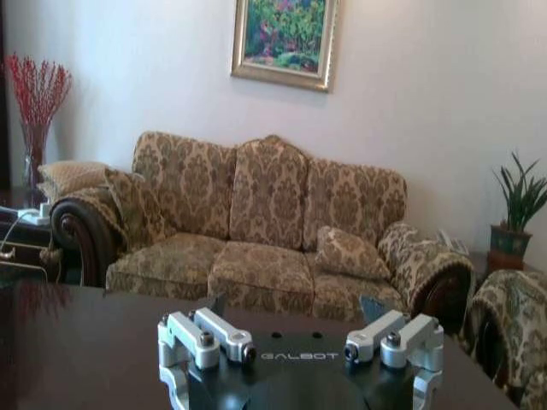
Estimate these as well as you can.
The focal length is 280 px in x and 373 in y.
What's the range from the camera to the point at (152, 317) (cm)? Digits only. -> 95
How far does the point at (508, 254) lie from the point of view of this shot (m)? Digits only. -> 2.12
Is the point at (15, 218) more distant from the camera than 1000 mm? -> yes
